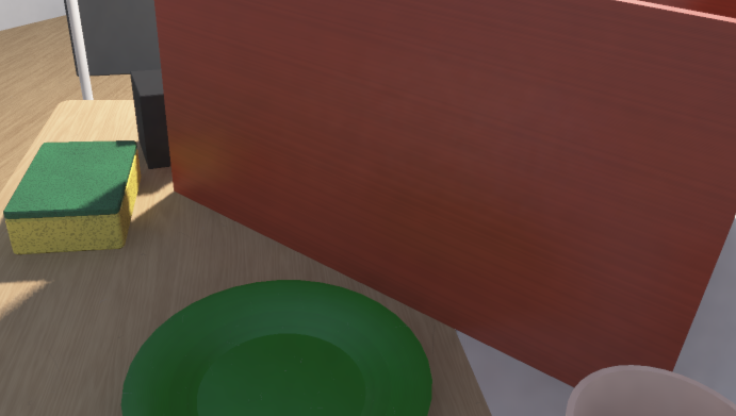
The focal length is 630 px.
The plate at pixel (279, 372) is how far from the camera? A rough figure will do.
365 mm
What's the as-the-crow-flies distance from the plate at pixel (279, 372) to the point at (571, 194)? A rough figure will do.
191 mm
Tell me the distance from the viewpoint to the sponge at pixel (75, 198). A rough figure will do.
454 mm
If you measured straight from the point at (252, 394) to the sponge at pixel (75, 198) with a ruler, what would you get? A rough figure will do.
209 mm
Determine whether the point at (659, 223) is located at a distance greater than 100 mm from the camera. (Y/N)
Y
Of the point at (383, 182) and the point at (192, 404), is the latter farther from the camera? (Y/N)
N
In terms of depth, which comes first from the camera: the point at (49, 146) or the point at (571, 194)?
the point at (571, 194)
